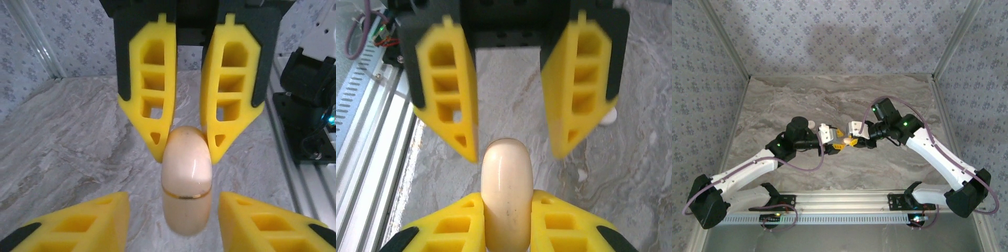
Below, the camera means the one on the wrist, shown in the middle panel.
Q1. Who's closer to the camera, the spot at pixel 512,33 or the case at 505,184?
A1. Should be the case at 505,184.

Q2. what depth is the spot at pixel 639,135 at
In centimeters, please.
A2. 39.9 centimeters from the camera.

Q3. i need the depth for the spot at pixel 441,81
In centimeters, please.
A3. 9.0 centimeters or so.

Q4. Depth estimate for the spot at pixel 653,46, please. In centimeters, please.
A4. 51.1 centimeters or so.

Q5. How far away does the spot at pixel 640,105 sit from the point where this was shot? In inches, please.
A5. I'd say 16.9 inches.

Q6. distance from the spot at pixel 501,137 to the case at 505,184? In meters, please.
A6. 0.277 meters or so.

